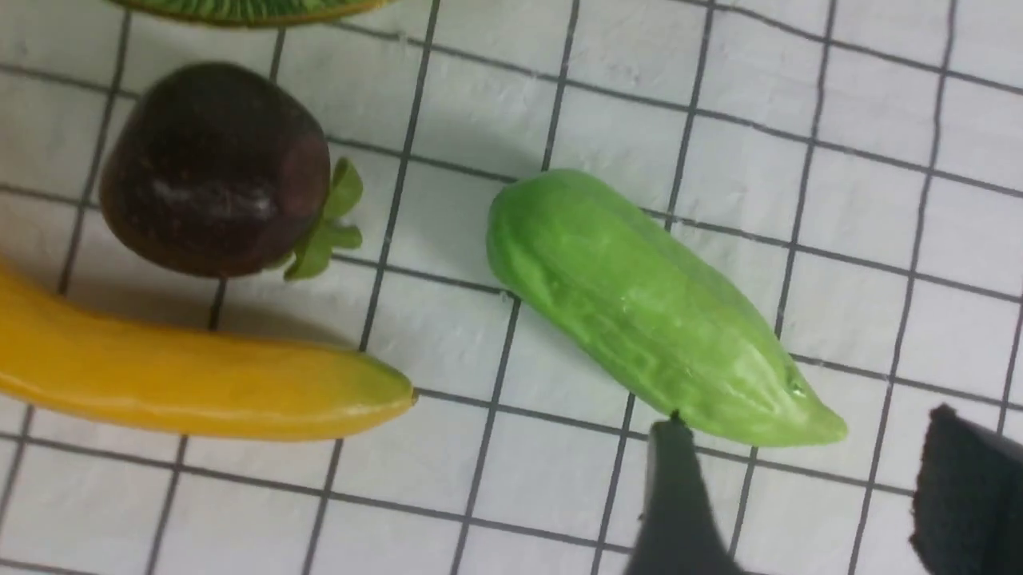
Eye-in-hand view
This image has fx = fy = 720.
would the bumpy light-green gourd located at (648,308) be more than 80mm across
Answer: no
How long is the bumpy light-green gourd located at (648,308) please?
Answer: ~127mm
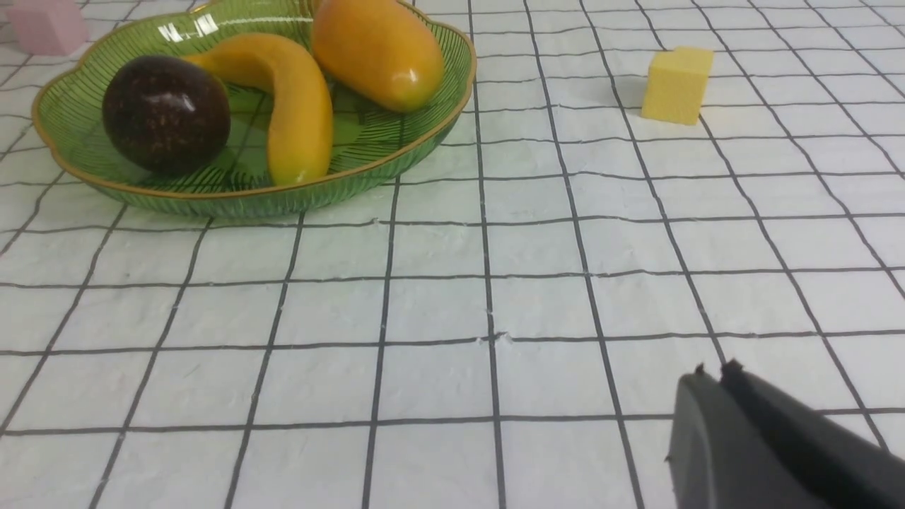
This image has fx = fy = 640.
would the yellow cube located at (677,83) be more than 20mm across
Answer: yes
